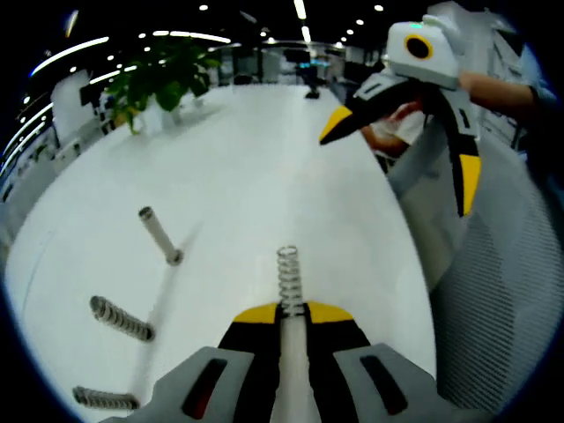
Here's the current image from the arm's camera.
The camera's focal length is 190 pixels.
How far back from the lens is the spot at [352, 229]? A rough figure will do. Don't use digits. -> Seven inches
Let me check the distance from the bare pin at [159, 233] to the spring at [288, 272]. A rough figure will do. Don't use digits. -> Four inches
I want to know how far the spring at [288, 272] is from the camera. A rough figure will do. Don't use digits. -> Five inches
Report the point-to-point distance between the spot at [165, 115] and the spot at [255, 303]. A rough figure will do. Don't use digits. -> Twenty-two inches
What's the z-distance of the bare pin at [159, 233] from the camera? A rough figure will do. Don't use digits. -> Five inches
